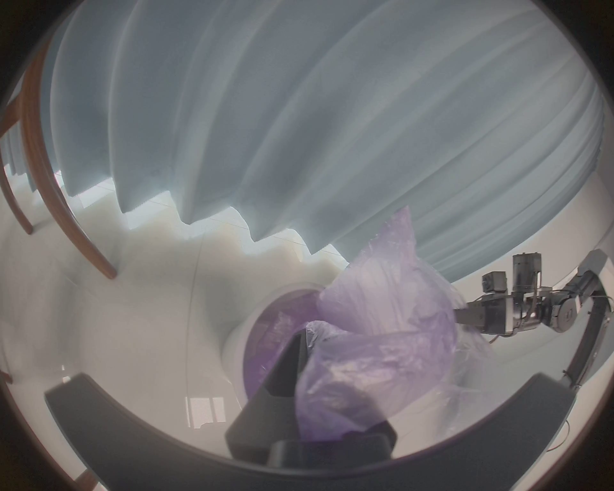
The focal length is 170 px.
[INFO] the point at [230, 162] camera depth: 29.1 centimeters
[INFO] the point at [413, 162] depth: 32.4 centimeters
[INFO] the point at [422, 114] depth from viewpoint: 26.2 centimeters
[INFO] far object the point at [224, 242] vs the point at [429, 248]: the point at [429, 248]
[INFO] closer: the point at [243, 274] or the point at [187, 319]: the point at [187, 319]
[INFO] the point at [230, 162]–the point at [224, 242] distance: 23.0 centimeters
